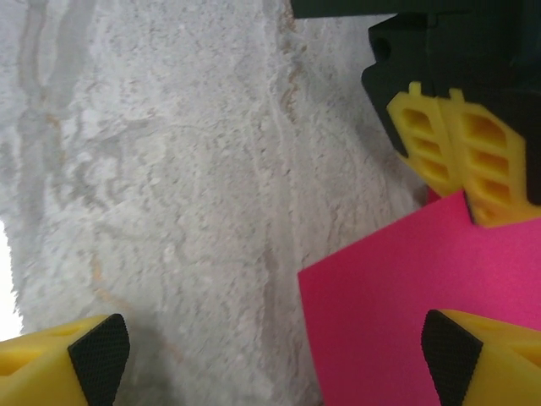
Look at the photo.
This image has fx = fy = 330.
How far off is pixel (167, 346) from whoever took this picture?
It's 10.7 cm away.
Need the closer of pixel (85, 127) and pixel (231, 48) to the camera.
Pixel (85, 127) is nearer the lens.
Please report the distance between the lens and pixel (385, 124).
11.3 cm.
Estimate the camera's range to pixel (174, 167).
The camera is 12.8 cm from pixel (174, 167).
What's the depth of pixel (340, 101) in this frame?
The depth is 16.0 cm.
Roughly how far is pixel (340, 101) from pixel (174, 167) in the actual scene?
Close to 8.6 cm.
